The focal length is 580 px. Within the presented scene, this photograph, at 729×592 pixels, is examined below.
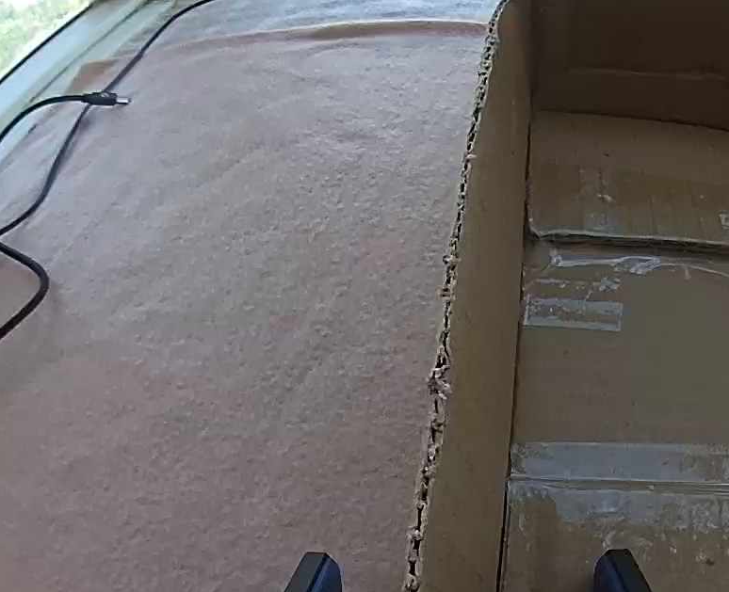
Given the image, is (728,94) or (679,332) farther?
(728,94)

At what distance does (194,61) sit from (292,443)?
283mm

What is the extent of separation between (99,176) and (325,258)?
0.157m

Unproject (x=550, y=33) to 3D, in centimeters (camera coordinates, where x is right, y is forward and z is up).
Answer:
(6.6, 20.3, 10.6)

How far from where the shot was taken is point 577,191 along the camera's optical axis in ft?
0.618

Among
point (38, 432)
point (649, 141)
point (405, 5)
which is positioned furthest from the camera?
point (405, 5)

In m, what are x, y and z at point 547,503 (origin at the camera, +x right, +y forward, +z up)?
(0.043, 0.125, -0.048)

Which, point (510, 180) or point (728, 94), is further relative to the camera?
point (728, 94)

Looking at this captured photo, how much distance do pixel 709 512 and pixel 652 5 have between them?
0.181 metres

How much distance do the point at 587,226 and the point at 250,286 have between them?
0.114 metres

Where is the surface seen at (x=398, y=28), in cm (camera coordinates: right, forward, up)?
(1.3, 31.2, 15.6)

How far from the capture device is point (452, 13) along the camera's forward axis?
32.6cm

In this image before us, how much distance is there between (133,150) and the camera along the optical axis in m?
0.285

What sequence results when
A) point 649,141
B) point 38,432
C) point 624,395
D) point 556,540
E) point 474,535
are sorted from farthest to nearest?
1. point 649,141
2. point 38,432
3. point 624,395
4. point 556,540
5. point 474,535

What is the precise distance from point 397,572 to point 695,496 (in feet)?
0.250

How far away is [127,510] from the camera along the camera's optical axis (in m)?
0.154

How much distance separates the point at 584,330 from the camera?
0.155m

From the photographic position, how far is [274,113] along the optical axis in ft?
0.893

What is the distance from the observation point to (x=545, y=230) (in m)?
0.178

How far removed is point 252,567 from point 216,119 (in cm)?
22.2

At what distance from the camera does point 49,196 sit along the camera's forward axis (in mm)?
282

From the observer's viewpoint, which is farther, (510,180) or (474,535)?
(510,180)

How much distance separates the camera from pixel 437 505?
0.254ft
